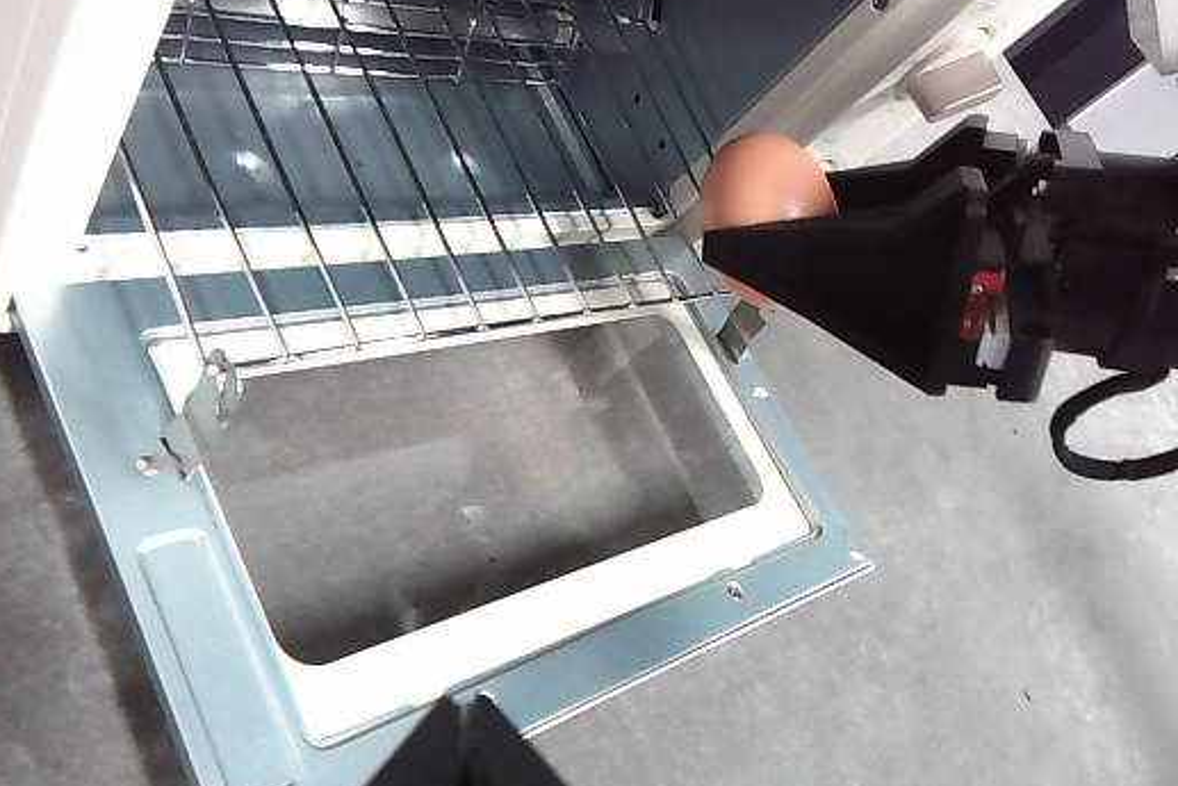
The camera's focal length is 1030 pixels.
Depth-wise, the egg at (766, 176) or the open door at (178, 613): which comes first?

open door

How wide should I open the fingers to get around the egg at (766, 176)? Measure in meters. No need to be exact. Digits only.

0.04

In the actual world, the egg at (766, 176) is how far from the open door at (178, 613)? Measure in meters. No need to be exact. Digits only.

0.23

